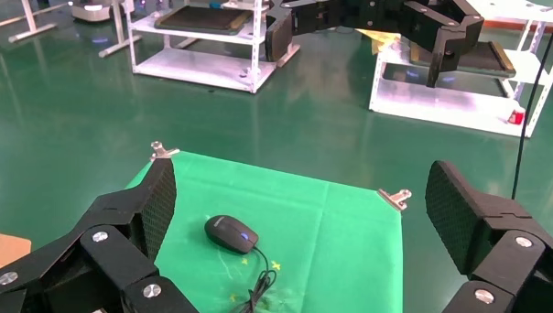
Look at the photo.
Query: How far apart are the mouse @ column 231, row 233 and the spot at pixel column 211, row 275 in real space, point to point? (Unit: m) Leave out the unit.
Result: 0.09
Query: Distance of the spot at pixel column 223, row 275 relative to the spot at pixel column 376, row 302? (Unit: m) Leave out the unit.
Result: 0.26
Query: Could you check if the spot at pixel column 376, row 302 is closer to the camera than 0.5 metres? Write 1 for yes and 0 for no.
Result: 0
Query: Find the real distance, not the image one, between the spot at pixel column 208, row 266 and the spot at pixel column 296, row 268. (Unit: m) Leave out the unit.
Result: 0.15
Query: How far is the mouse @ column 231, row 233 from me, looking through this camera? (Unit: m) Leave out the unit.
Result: 0.74
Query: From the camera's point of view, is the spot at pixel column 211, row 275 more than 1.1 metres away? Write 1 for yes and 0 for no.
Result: 0
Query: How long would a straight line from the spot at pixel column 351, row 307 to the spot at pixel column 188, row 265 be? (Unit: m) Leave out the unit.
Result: 0.28
